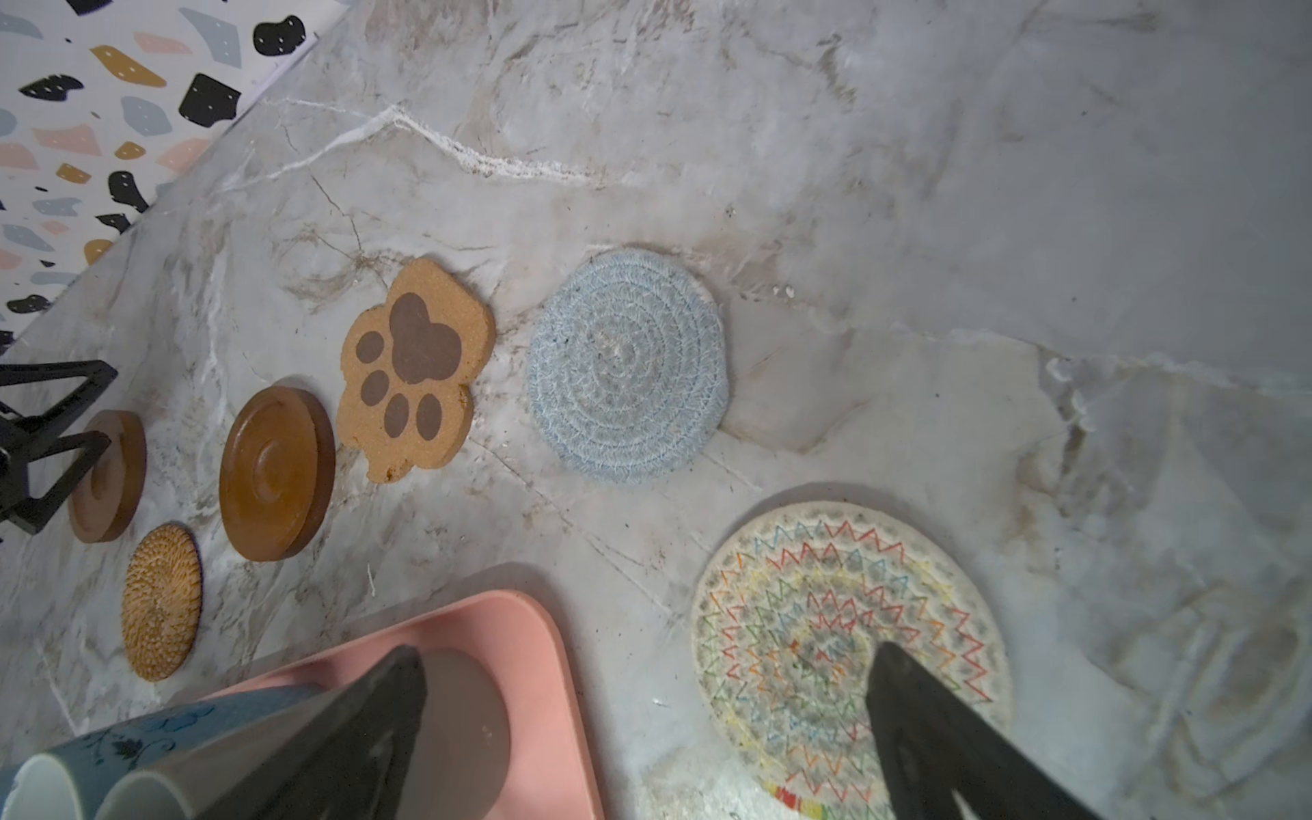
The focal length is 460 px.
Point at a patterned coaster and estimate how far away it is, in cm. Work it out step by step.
Pixel: (816, 603)
Edges: (728, 744), (953, 560)
Span in pixels = sqrt((953 - 728)^2 + (744 - 560)^2) = 291 px
True span ≈ 10.5 cm
Depth = focal length * true span / span in pixels = 460 * 10.5 / 291 = 16.6 cm
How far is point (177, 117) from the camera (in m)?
0.429
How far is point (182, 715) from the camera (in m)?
0.212
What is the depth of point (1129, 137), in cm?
15.6
